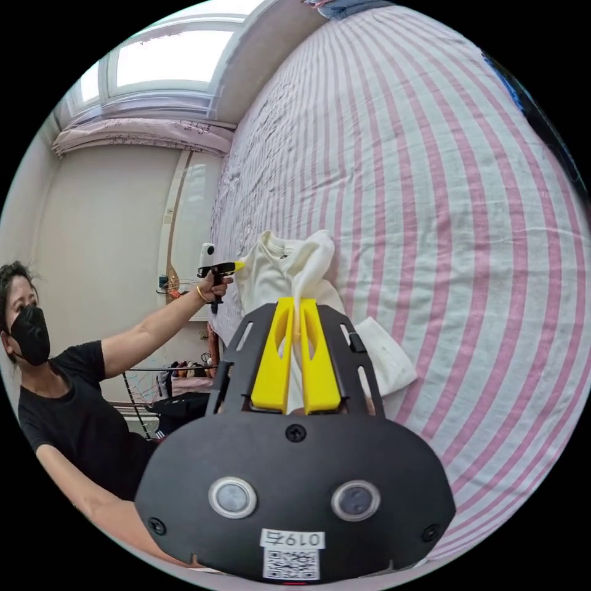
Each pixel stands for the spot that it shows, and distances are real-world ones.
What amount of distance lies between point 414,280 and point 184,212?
6.186 feet

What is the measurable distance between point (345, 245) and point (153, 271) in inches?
72.66

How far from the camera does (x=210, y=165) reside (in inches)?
53.05

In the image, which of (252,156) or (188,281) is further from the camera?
(188,281)

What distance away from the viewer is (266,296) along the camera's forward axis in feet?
1.337

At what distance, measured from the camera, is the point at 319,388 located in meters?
0.063

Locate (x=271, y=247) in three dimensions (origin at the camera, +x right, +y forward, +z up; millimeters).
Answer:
(-57, 376, 117)

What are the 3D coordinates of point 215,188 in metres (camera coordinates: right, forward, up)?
(-0.829, 1.428, 1.126)

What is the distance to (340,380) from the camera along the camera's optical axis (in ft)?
0.214

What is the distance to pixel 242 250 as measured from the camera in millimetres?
660

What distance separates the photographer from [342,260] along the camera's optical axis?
0.219 m

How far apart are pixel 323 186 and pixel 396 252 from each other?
0.576ft

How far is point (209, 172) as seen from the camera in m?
1.360

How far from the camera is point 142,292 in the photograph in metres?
1.295

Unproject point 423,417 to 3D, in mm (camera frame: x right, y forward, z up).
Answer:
(125, 118, -116)

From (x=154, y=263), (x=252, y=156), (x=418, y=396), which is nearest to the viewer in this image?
(x=418, y=396)

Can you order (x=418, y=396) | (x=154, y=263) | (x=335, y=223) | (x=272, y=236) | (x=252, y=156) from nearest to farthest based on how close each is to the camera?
(x=418, y=396) → (x=335, y=223) → (x=272, y=236) → (x=252, y=156) → (x=154, y=263)

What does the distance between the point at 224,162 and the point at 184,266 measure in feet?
3.758

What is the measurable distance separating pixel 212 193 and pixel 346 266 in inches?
72.15

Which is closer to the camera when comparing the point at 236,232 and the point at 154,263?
the point at 236,232

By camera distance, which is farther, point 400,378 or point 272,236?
point 272,236

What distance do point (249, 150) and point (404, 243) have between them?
37.84 inches

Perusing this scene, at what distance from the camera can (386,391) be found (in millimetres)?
137
